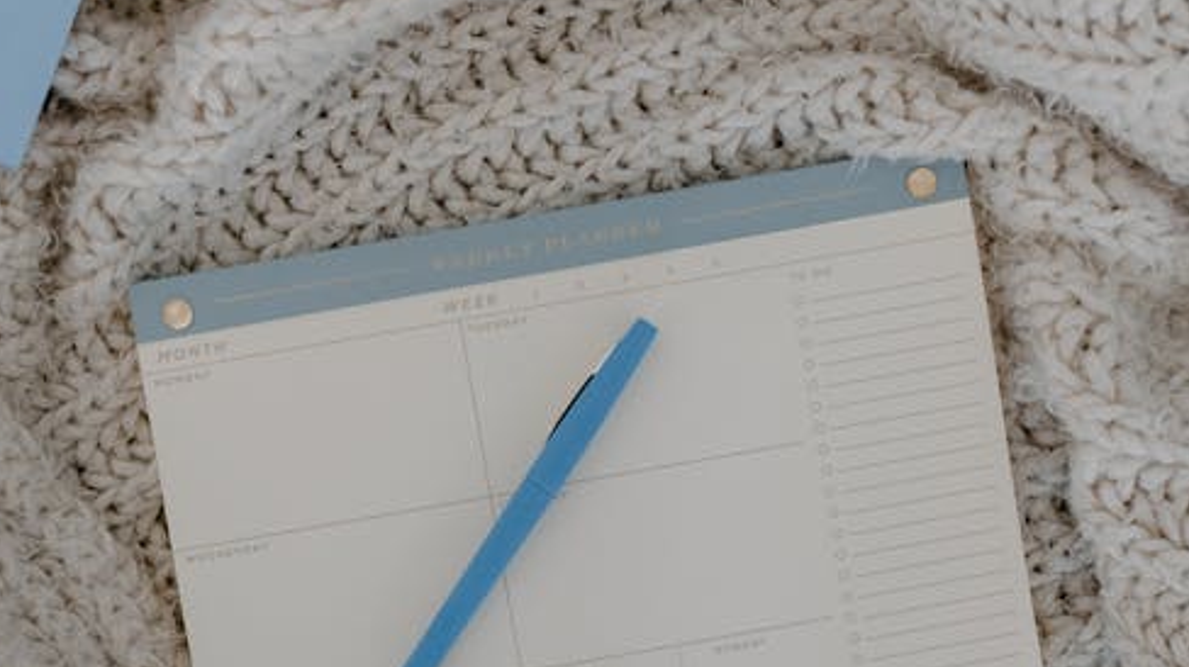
Input: What distance separates the planner page from the camera?
Output: 0.769 m, roughly.
Input: Checking: how far is the blue pen from my camera right now?
Output: 0.758 m, roughly.
